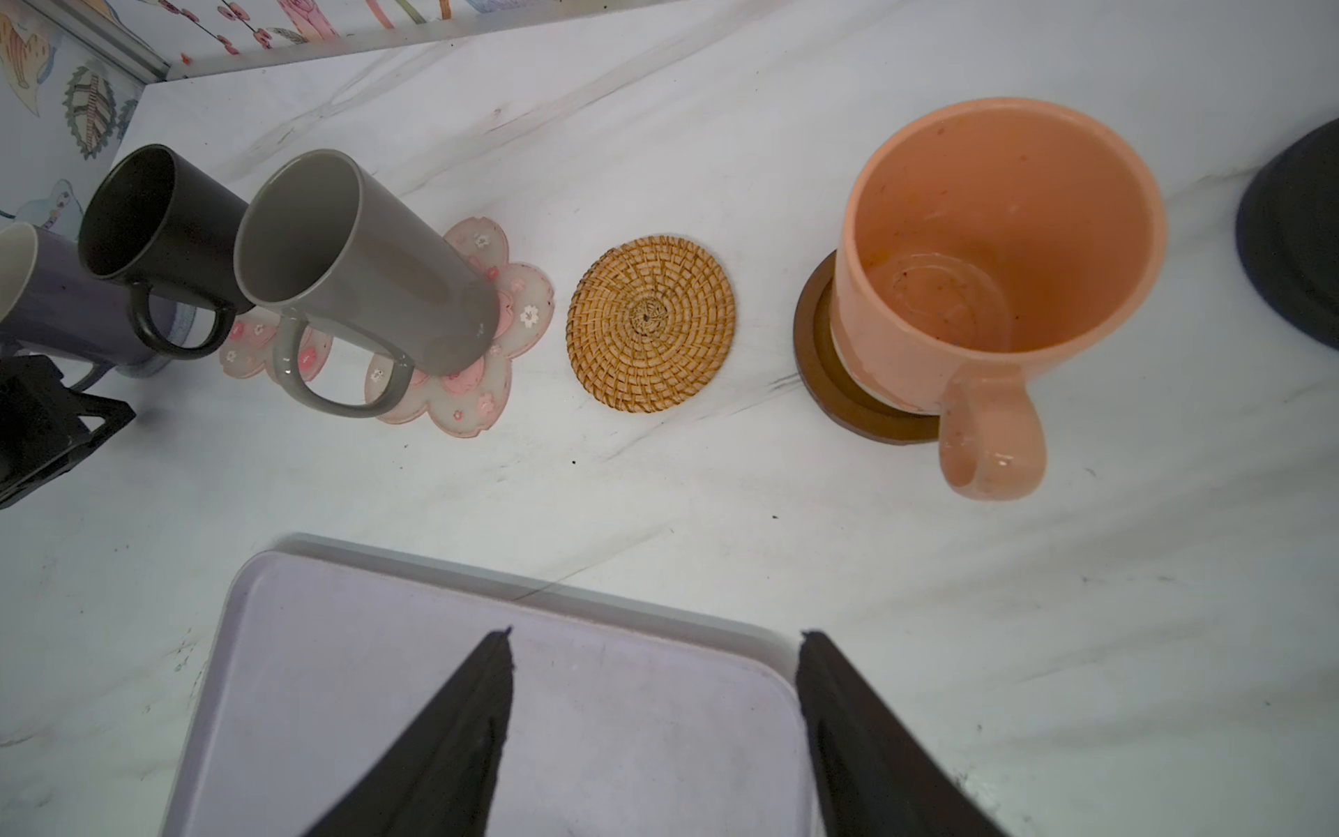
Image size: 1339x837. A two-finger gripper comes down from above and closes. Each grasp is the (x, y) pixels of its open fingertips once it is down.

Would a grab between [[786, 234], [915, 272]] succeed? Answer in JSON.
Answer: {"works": true}

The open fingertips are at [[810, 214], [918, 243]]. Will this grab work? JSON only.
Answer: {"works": true}

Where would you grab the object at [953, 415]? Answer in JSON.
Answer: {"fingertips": [[813, 299], [1066, 400]]}

